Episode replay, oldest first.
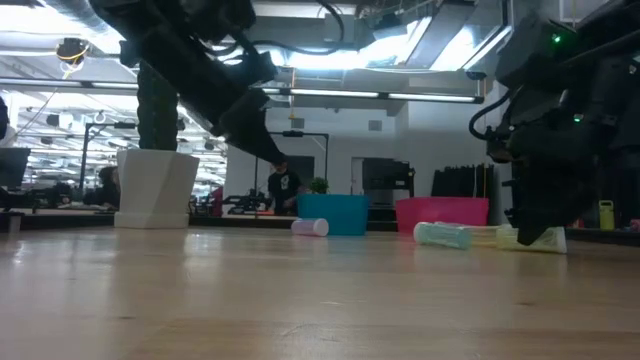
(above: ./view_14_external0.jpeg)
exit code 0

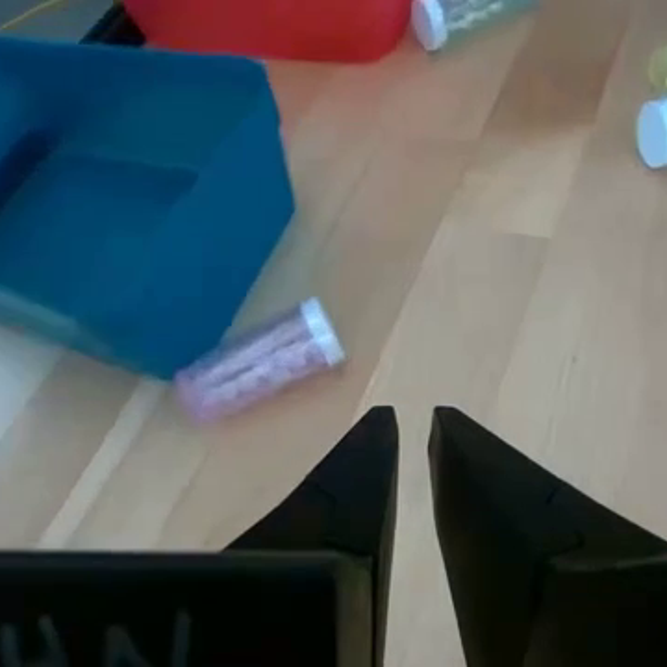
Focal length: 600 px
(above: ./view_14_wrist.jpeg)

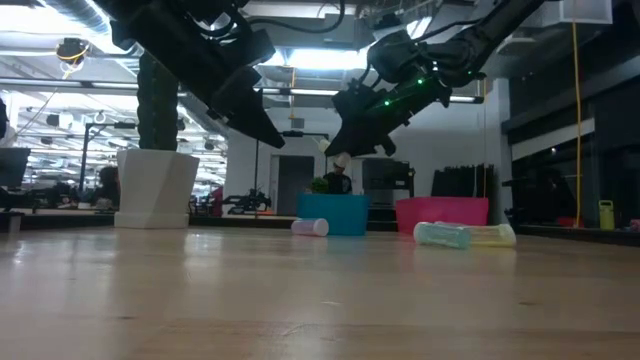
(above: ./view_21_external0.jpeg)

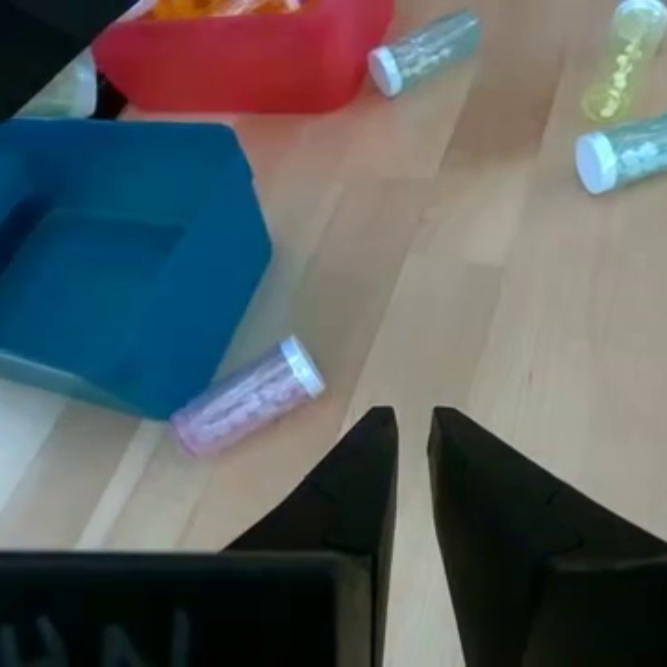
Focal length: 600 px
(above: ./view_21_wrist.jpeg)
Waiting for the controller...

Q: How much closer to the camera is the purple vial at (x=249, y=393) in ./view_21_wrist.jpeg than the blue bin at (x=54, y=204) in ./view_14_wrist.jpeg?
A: 3.0 inches
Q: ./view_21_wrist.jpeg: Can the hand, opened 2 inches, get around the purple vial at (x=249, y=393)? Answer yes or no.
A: yes
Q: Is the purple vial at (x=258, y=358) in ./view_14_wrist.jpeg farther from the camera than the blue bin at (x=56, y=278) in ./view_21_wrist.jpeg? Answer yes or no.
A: no
